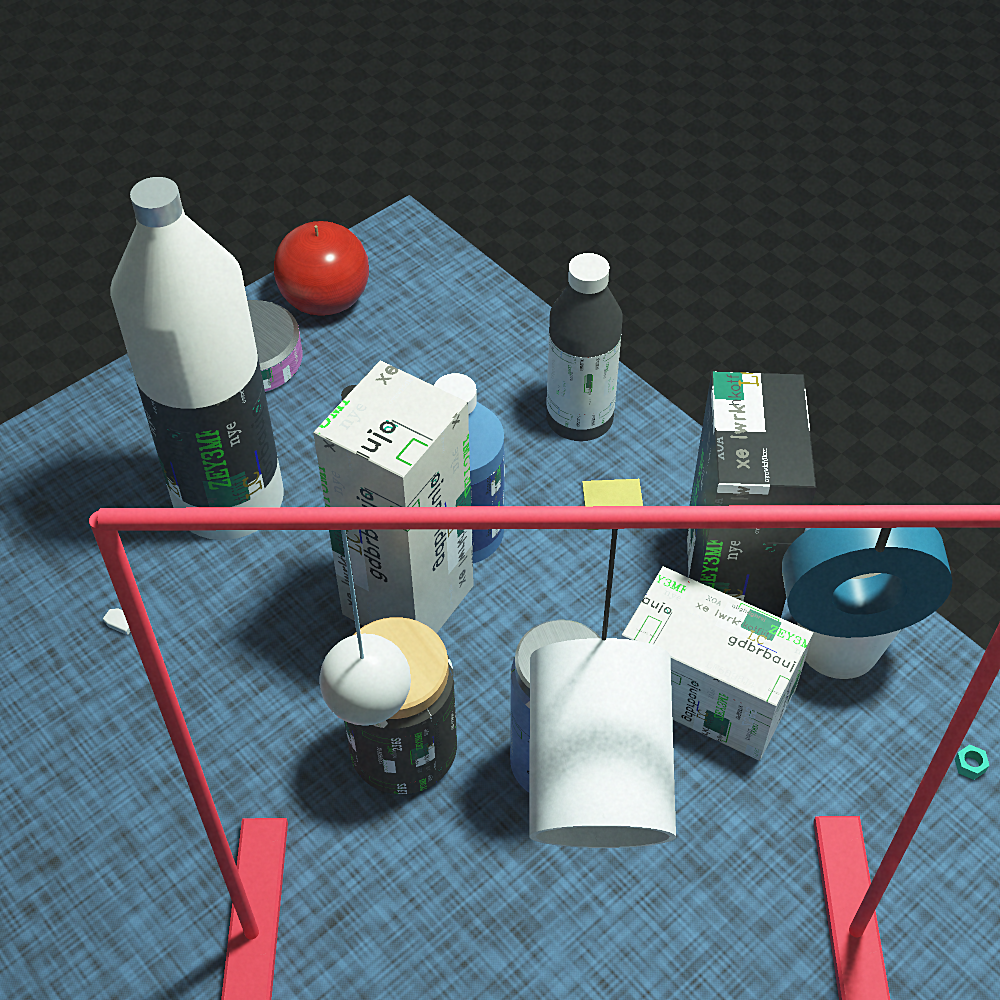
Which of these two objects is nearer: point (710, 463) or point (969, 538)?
point (710, 463)

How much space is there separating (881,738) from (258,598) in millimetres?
468

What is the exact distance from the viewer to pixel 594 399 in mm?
1158

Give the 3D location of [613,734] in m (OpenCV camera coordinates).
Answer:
(0.050, 0.103, 0.639)

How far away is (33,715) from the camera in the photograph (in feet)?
3.417

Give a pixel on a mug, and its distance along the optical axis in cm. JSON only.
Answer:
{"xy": [601, 744], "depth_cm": 63.7}

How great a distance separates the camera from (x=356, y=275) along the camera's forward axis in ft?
4.084

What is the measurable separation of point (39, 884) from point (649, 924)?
15.87 inches

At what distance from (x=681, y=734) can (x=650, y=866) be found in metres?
0.103

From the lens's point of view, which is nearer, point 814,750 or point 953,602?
point 814,750

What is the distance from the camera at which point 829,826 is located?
38.37 inches

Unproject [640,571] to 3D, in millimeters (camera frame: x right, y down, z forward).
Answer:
(108, 55, 1117)

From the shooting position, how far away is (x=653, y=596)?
1008mm

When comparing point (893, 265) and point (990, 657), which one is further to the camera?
point (893, 265)

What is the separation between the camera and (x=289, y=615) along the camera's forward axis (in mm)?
1093

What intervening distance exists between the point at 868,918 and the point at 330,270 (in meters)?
0.671

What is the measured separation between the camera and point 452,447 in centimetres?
95.2

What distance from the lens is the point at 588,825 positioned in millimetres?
625
